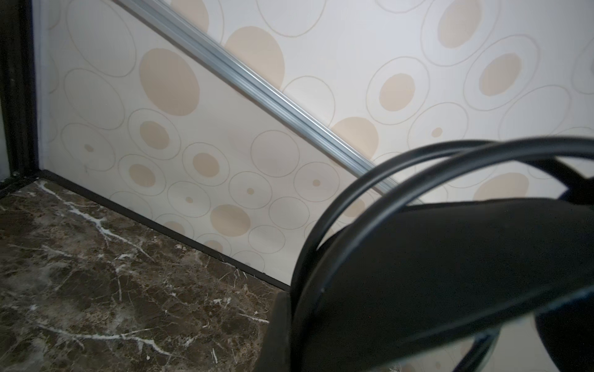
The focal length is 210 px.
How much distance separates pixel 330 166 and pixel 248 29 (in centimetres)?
27.1

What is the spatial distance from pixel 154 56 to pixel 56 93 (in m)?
0.22

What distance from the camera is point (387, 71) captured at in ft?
1.13

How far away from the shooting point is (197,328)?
1.429ft

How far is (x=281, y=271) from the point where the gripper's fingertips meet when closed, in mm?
588

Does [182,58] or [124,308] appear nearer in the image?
[182,58]

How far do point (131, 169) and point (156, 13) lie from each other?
31.5cm

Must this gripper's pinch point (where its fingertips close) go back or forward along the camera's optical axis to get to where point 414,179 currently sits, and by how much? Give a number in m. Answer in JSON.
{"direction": "back", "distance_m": 0.031}

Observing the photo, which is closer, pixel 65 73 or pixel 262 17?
pixel 262 17

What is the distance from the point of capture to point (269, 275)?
64.6cm

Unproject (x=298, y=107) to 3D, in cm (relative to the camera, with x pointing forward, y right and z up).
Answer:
(36.9, 0.6, 13.1)

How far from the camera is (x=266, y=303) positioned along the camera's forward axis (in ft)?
1.85

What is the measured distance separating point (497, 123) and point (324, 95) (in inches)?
12.60

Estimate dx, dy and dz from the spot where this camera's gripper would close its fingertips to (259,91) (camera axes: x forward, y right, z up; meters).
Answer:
(0.252, -0.057, 0.197)

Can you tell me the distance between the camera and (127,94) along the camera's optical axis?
1.267 feet

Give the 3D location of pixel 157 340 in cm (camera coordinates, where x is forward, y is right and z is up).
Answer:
(38.7, -25.6, -26.9)

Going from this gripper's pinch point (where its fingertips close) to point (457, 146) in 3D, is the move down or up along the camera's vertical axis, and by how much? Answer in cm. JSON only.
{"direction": "up", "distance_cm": 6.5}

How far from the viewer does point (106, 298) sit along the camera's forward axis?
383 millimetres

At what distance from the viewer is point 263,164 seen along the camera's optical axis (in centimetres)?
45.4

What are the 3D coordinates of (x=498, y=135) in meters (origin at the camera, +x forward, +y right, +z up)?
(0.390, 0.384, 0.089)

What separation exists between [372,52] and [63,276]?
2.102 ft

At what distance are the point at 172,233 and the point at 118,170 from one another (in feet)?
0.61

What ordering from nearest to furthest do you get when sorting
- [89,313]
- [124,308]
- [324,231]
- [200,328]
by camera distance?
[324,231], [89,313], [124,308], [200,328]

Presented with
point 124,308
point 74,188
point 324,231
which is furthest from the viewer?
point 74,188

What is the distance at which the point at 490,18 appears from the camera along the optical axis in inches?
11.84

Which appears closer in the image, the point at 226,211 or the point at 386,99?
the point at 386,99

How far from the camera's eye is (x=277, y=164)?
1.487 feet
